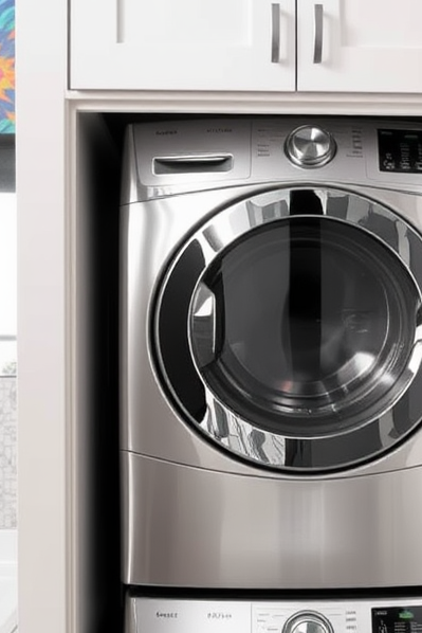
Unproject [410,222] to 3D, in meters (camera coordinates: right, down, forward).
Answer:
(0.36, -0.17, 2.18)

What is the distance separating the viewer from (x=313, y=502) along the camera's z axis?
84.4 inches

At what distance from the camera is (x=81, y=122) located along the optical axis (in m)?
2.21

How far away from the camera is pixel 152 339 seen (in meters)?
2.18

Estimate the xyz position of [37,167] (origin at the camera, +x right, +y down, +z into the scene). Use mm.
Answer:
(-282, -240, 2068)

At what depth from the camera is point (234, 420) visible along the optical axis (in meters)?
2.16

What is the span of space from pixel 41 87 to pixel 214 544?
2.72ft

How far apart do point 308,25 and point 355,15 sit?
3.3 inches

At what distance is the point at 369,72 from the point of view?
209 centimetres

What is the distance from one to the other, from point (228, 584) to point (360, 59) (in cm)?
94

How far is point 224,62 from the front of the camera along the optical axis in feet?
6.88

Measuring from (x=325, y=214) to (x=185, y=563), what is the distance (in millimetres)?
669

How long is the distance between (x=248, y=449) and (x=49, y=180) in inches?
22.3

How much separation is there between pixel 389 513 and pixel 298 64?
79 cm

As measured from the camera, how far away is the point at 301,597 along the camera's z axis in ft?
7.11

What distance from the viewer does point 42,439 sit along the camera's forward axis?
2021mm

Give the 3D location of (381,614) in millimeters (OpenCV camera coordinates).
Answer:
(307, 537, 2141)

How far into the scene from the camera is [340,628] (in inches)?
84.1
